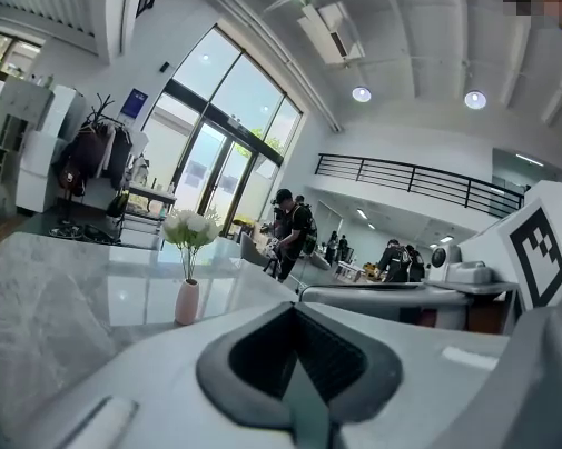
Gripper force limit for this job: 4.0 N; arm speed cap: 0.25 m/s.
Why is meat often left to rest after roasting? So it keeps its juices when cut.
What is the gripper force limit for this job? The gripper force limit is 4.0 N.
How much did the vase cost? Can't tell from the photo.
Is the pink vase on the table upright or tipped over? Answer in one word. Upright
depth from camera for the flowers located at (190, 228) 0.35 m
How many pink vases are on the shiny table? There is one pink vase on the table.
